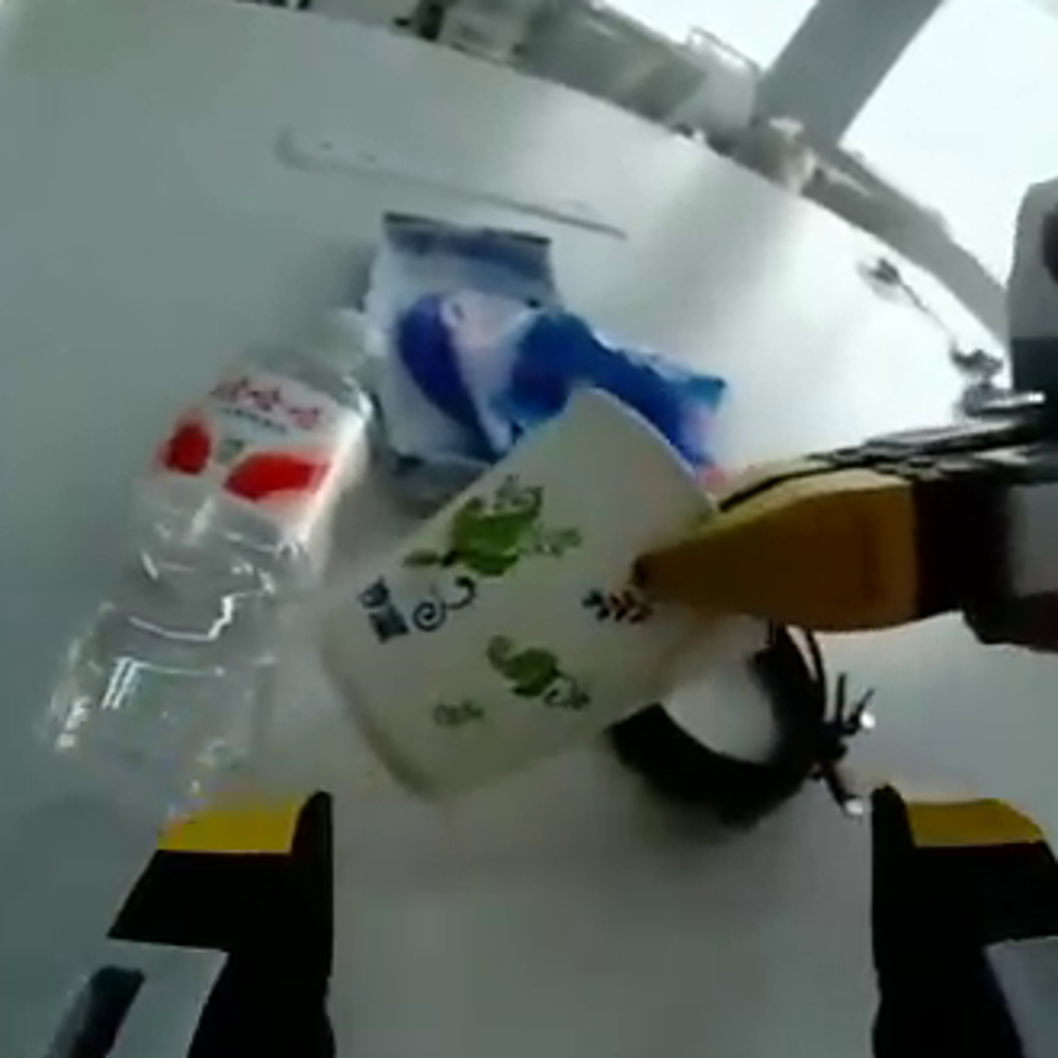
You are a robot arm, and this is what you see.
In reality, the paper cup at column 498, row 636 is 54 millimeters wide.
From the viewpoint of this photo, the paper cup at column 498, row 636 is 127 millimeters away.
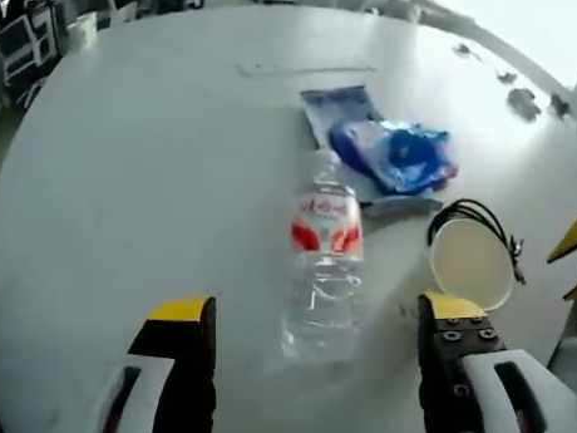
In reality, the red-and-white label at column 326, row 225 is 46 millimeters wide.
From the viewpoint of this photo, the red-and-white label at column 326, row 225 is 174 millimeters away.
